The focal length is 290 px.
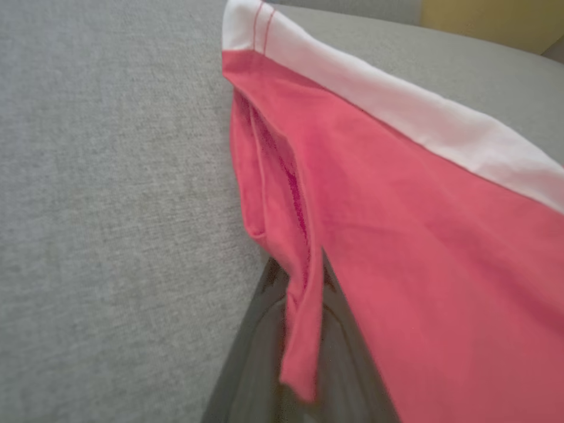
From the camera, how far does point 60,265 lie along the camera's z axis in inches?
3.26

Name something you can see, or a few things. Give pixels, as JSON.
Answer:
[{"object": "hem", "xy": [298, 328]}]

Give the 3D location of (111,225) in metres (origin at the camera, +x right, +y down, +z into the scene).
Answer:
(-0.053, 0.005, 0.092)

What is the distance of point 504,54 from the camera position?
0.968 ft

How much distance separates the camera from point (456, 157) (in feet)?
0.50

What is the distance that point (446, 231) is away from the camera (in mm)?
120

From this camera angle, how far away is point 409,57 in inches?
8.26

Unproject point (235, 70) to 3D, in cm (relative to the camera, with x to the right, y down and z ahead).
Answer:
(-2.1, -6.4, 13.4)

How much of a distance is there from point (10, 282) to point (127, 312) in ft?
0.10

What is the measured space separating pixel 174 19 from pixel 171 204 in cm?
11.8

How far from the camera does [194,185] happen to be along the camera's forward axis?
10.6 centimetres

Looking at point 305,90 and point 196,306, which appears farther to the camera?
point 305,90

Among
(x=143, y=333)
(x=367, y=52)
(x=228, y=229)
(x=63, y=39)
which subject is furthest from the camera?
(x=367, y=52)

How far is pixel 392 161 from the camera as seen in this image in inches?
5.32

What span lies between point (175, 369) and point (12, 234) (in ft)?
0.20

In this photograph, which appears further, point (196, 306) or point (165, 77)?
point (165, 77)

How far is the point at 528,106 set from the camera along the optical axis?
232 mm

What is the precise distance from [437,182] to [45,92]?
0.17m
